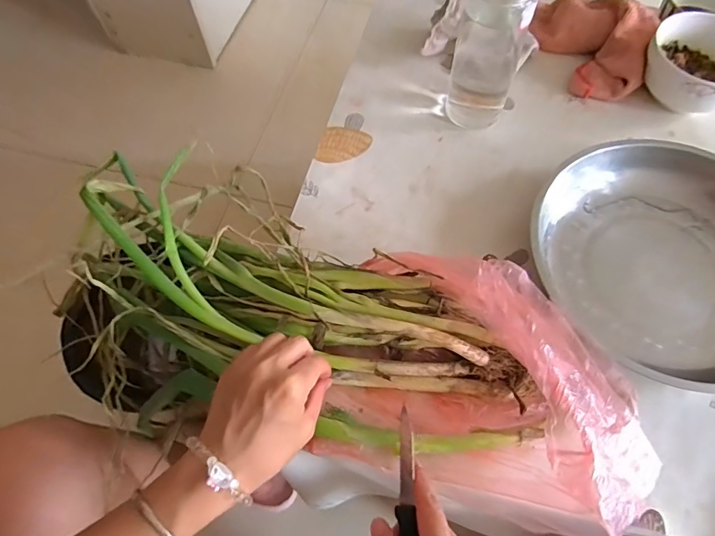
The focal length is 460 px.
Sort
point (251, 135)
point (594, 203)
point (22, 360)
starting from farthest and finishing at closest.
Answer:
point (22, 360)
point (251, 135)
point (594, 203)

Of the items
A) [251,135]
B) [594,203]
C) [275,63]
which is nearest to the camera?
[594,203]

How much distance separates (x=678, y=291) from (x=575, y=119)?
0.248 m

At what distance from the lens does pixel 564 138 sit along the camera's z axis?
555 mm

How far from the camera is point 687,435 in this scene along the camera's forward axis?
38.0 centimetres

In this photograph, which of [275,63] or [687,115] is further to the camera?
[275,63]

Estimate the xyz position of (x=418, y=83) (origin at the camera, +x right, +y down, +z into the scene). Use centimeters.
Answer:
(7.8, -23.1, 59.7)

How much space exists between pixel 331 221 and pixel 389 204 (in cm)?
6.7

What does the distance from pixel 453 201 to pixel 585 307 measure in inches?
6.98

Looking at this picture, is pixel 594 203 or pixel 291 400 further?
pixel 594 203

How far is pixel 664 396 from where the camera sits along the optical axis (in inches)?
15.57

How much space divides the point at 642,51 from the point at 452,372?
0.468m

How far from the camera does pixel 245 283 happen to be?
42.5cm

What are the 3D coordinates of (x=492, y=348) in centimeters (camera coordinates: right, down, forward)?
(11.5, 6.9, 38.2)

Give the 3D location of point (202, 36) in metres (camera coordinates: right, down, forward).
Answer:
(-0.396, -0.591, 1.246)

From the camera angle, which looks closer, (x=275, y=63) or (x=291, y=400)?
(x=291, y=400)

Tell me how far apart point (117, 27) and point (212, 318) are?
1.196 m

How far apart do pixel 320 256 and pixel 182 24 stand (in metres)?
1.055

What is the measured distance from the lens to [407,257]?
41.1 cm

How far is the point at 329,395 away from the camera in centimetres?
40.6

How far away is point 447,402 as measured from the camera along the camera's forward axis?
1.279ft

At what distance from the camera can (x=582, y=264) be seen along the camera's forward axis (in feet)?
1.526

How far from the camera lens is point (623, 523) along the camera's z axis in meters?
0.288
